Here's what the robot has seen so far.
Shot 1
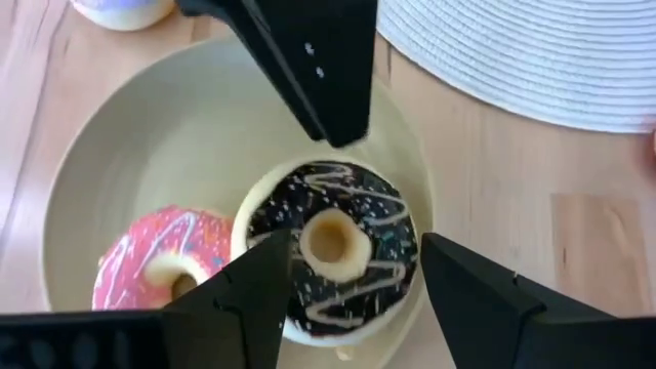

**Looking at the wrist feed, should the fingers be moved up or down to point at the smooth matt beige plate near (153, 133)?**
The answer is up.

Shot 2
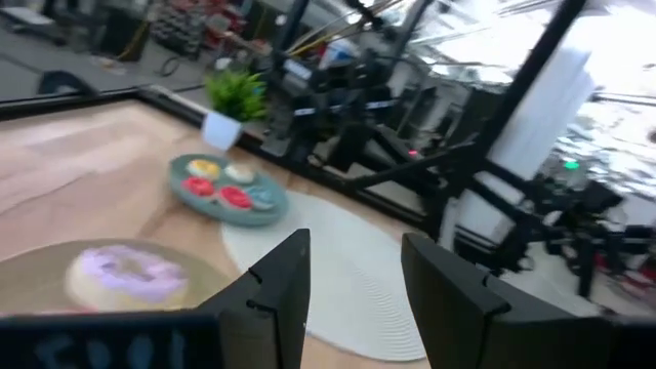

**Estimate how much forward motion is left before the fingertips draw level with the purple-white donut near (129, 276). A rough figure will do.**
About 90 mm along the axis.

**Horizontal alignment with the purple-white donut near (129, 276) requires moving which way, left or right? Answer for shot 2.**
Pretty sure it's left.

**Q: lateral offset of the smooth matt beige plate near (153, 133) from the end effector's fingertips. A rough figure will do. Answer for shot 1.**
Around 115 mm left.

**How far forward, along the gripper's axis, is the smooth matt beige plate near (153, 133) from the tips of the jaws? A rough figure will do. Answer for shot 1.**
Around 97 mm forward.

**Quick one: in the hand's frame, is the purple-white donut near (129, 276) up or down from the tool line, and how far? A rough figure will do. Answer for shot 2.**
Offset is 75 mm down.

